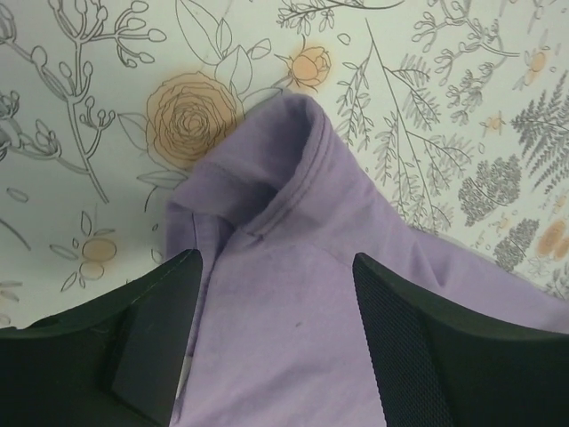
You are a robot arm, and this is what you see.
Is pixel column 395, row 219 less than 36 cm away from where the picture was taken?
Yes

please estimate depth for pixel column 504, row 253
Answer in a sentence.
Pixel column 504, row 253 is at a depth of 30 cm.

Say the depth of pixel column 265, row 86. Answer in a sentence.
Along the camera's viewing axis, pixel column 265, row 86 is 15 cm out.

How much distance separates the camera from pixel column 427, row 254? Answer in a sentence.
The z-distance from the camera to pixel column 427, row 254 is 23 cm.

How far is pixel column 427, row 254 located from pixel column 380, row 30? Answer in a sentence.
Pixel column 427, row 254 and pixel column 380, row 30 are 14 cm apart.

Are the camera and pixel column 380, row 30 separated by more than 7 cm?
Yes

